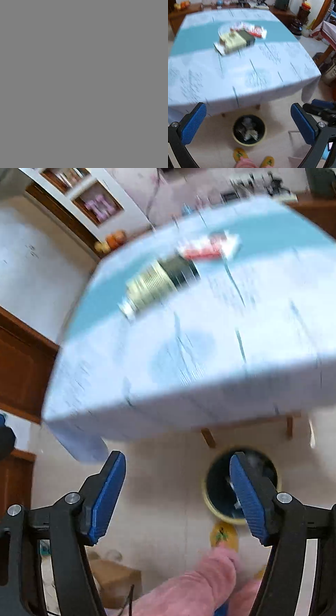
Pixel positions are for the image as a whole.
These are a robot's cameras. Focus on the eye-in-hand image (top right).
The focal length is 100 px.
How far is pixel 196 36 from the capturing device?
393 mm

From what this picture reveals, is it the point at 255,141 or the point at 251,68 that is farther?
the point at 255,141

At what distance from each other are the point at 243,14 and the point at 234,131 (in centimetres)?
83.1

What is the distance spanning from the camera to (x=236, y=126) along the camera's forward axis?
73.8cm

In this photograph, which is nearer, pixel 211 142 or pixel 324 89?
pixel 211 142

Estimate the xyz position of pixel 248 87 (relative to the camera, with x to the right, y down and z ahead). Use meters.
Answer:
(-0.010, 0.012, 0.318)

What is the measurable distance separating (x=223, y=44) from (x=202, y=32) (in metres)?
0.181

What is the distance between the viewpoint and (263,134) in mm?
656

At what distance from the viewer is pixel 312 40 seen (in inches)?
73.05

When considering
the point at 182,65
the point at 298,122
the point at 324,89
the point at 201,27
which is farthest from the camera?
the point at 324,89

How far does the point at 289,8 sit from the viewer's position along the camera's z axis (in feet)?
5.456

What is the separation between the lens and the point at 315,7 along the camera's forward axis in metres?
1.416

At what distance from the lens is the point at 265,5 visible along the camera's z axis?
4.522 ft

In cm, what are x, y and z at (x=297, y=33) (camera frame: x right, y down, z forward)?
(88.1, -93.0, 160.0)

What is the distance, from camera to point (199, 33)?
1.333 ft

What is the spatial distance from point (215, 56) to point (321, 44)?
253.6 centimetres

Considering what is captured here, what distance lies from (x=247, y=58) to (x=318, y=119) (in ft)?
3.854
